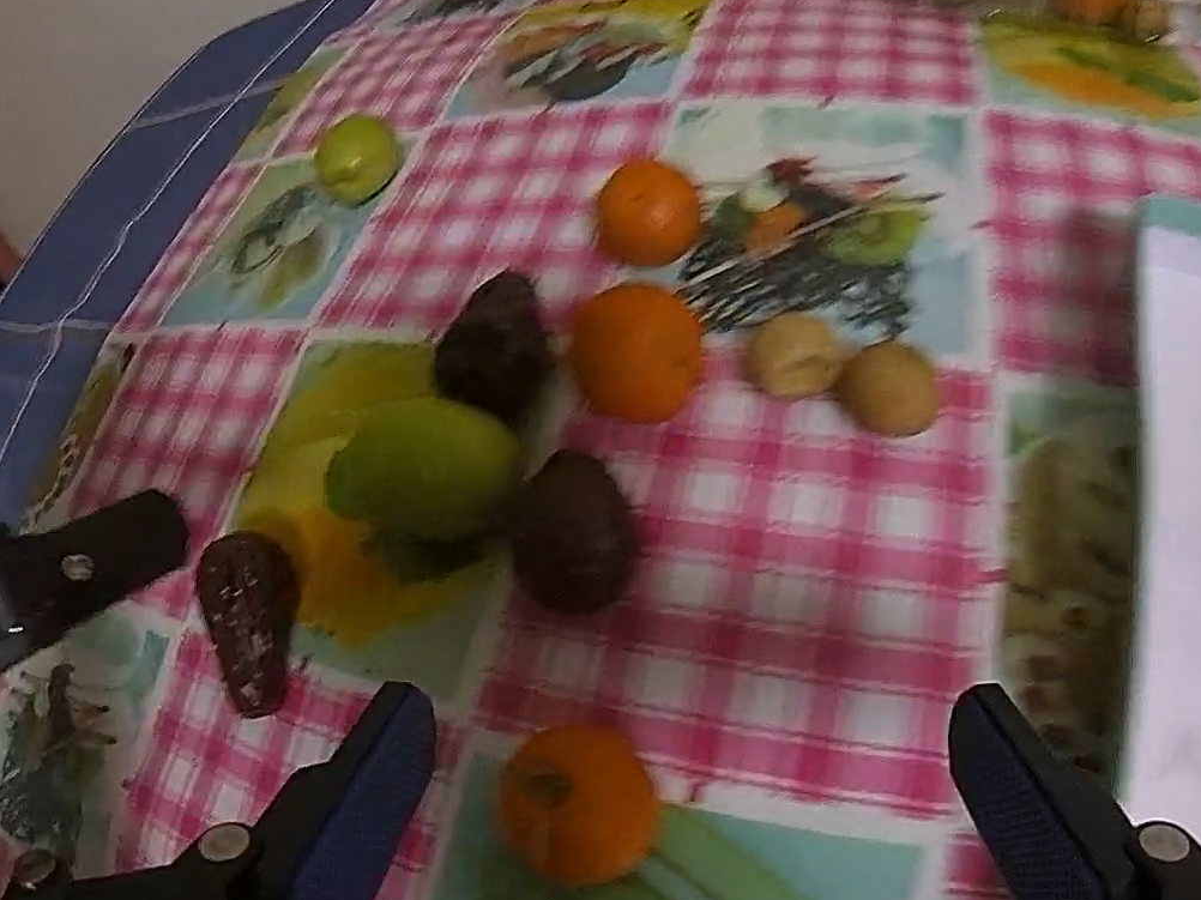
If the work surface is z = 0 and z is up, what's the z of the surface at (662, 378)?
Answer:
Approximately 24 mm.
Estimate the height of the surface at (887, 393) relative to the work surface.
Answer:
Approximately 17 mm.
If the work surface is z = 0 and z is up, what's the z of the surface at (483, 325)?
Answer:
Approximately 30 mm.
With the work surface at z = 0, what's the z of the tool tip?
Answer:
Approximately 47 mm.
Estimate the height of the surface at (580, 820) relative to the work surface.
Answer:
Approximately 30 mm.
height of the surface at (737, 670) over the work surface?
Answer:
Approximately 0 mm.
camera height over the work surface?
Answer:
Approximately 177 mm.
